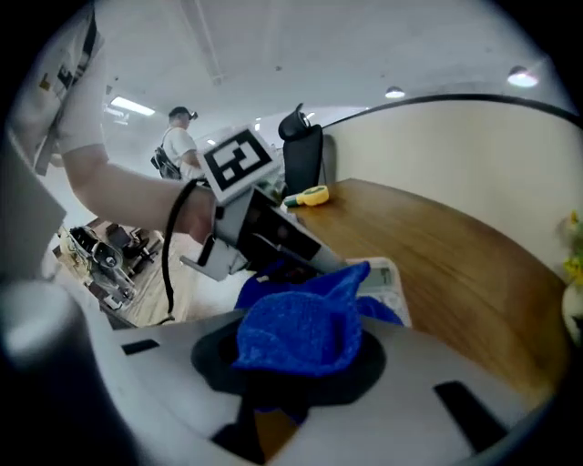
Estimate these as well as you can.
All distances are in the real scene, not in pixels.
<question>What is the direct line distance between point (198, 195) and point (356, 201)?</question>
<answer>Around 37.3 cm</answer>
<question>In the actual world, point (288, 143) is how far from point (219, 132)?</question>
<answer>Around 375.0 cm</answer>
<question>which one closer to camera, point (288, 143) or point (198, 195)?</question>
<answer>Point (198, 195)</answer>
<question>please estimate depth for point (356, 201)</question>
<answer>Around 36.4 cm</answer>
<question>Where along the depth axis is point (407, 227), counting from the camera?</question>
<answer>Around 21.8 cm</answer>
